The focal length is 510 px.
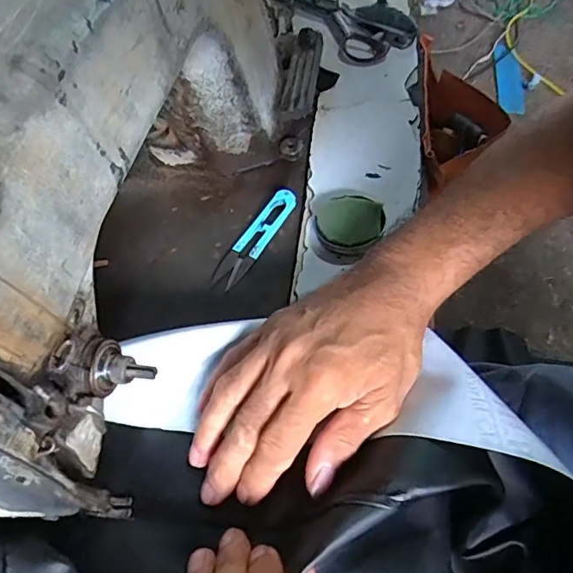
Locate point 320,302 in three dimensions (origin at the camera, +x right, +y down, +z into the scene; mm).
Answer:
(21, 9, 310)

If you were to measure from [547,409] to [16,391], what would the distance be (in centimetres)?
45.6

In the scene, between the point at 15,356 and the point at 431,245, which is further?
the point at 431,245

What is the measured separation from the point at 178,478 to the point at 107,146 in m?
0.200

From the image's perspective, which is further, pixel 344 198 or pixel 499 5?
pixel 499 5

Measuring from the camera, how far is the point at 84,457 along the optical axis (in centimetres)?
24.4

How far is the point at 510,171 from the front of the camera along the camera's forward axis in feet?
1.071

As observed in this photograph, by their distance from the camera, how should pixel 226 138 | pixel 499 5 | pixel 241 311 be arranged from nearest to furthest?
pixel 241 311
pixel 226 138
pixel 499 5

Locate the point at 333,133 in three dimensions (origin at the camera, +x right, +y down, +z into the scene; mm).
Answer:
(43, -139, 456)

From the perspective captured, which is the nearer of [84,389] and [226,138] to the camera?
[84,389]

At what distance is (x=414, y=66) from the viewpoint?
1.638 ft

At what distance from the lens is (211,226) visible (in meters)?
0.429

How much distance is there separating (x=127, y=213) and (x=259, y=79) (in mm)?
158

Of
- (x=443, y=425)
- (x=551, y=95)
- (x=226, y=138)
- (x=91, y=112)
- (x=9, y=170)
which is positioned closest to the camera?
(x=9, y=170)

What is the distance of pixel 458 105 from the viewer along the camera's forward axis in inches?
21.38

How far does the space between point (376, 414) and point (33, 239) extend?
19.1 cm

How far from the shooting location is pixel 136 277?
0.410m

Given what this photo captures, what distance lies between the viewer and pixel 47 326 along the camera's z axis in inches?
7.50

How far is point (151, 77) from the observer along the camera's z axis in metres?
0.251

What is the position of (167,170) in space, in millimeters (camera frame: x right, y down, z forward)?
(-108, -107, 470)

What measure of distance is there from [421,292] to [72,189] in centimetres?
19.8

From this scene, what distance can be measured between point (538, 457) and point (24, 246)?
26.0 cm

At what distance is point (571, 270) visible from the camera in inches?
46.67
